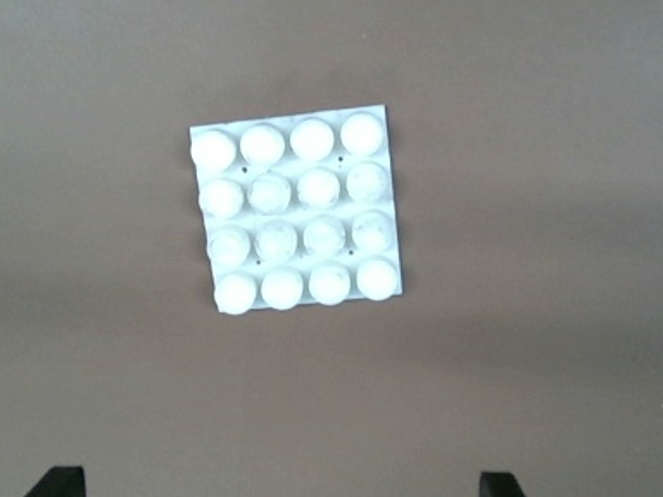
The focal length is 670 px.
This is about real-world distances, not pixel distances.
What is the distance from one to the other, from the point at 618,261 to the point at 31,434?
1.430ft

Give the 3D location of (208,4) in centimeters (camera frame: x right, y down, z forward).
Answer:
(-7.7, -15.3, 41.7)

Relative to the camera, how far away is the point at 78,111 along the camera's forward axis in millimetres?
436

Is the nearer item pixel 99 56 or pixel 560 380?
pixel 99 56

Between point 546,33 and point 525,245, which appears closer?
point 546,33

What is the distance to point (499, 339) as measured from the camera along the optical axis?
0.462 meters

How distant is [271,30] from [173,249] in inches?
6.27

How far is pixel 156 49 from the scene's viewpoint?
425mm

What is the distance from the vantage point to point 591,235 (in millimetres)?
443

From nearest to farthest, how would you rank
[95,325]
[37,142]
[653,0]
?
1. [653,0]
2. [37,142]
3. [95,325]

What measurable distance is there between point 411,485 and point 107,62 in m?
0.362

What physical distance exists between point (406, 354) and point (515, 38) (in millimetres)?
221

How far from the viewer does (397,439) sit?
1.584 feet

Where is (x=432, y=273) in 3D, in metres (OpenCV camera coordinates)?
(0.068, 0.017, 0.454)

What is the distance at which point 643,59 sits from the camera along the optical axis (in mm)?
415

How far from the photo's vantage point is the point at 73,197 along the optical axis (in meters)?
0.449

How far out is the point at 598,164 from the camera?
432mm

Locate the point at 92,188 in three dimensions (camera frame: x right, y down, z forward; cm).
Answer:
(-16.1, -4.0, 44.8)

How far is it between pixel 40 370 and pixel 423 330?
0.903ft

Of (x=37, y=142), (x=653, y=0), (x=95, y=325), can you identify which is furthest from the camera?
(x=95, y=325)

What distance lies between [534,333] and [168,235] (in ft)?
0.851

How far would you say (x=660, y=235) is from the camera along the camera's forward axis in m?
0.441

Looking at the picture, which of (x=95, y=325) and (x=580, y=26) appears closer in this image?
(x=580, y=26)
